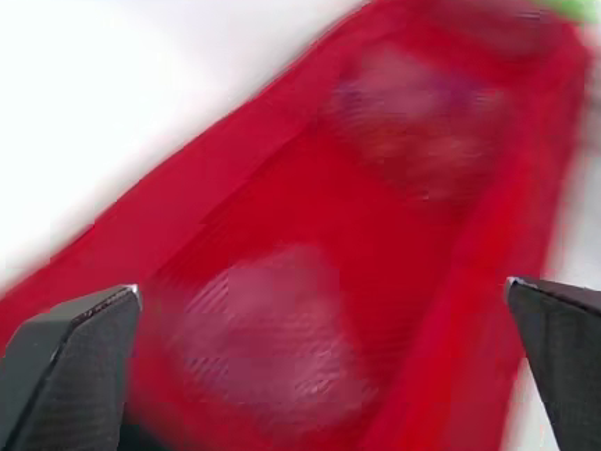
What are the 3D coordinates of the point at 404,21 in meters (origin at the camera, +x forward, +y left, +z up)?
(0.382, -0.071, 0.140)

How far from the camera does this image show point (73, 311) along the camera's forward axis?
8.0 centimetres

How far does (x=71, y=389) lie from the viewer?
0.068 meters

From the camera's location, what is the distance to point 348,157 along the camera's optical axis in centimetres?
27.5

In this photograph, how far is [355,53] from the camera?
1.099ft

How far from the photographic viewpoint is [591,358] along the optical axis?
7.7 cm

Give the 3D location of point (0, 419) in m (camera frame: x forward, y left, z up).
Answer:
(0.057, 0.033, -0.021)

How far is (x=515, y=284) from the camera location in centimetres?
10.4

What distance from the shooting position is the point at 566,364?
0.084 meters

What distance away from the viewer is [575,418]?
0.082 metres

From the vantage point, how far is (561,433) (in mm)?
86
